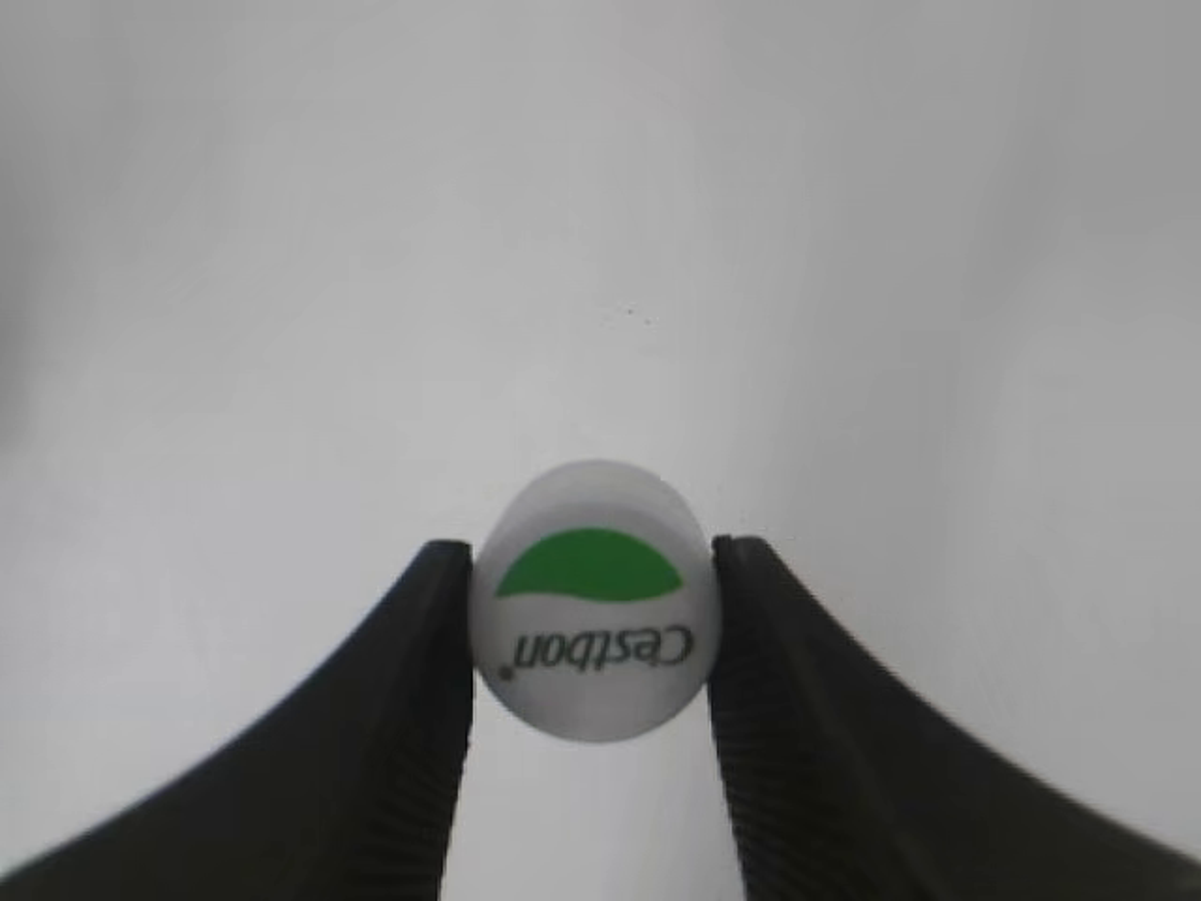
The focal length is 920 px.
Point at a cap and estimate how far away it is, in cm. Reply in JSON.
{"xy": [595, 626], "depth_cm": 10.7}
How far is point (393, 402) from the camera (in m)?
0.257
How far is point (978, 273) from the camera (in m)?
0.237
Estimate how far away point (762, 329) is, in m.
0.245
